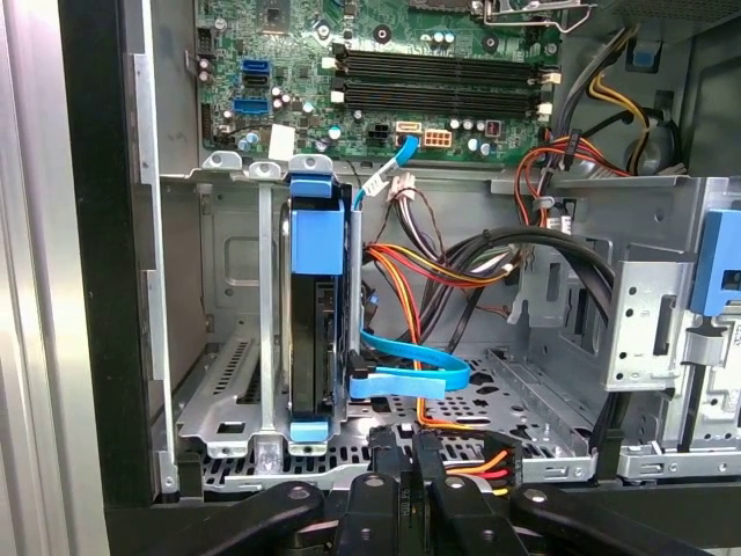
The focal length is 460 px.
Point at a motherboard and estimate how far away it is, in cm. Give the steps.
Location: (349, 75)
Endpoints: (198, 73), (552, 84)
Apparent size = sqrt((552 - 198)**2 + (84 - 73)**2) = 354 px
True size ~ 24.3 cm
Distance = focal length * true size / apparent size = 460 * 24.3 / 354 = 31.6 cm
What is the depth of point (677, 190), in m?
0.217
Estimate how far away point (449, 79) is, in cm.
31.9
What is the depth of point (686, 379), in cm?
21.9
